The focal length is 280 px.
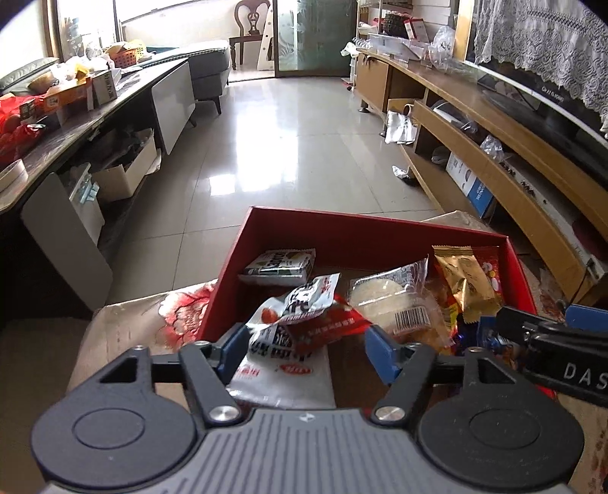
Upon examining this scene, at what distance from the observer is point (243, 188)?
88.9 centimetres

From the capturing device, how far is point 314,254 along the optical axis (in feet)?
0.976

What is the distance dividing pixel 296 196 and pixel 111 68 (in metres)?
0.909

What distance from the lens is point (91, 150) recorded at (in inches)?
21.70

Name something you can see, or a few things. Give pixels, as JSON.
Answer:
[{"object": "white-and-red pack", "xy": [295, 319]}]

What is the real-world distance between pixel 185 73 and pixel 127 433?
4.663 feet

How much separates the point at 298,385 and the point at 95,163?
78.9 cm

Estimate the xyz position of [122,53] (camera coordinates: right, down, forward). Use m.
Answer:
(-1.057, -1.204, 1.017)

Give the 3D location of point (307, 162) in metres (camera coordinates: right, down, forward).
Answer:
(0.004, -0.376, 1.008)

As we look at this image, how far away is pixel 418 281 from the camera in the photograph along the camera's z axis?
22.4 cm

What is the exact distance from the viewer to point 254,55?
7.965 feet

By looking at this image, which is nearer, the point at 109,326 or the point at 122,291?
the point at 109,326

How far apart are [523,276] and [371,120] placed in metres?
1.373

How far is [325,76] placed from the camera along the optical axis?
2.116 meters

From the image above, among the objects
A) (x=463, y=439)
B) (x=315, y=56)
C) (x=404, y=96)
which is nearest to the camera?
(x=463, y=439)

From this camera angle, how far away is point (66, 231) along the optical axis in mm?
345

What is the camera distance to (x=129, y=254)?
685 mm

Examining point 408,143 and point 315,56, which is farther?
point 315,56
